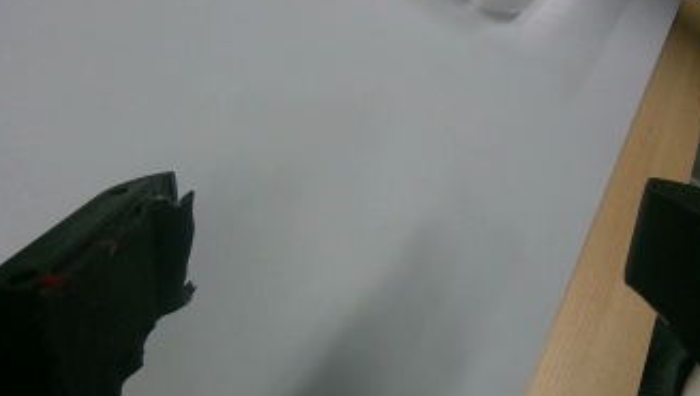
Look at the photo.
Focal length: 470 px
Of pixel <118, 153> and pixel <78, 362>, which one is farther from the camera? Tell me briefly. Pixel <118, 153> is deeper.
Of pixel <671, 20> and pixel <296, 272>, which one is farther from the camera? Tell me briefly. Pixel <671, 20> is deeper.
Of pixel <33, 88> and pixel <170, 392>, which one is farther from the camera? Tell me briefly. Pixel <33, 88> is deeper.
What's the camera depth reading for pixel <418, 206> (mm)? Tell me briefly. Looks like 195 millimetres.
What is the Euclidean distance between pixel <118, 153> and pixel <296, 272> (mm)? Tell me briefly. It comes to 82 millimetres.
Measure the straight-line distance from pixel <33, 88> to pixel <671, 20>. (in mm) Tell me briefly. About 403 millimetres, straight-line.
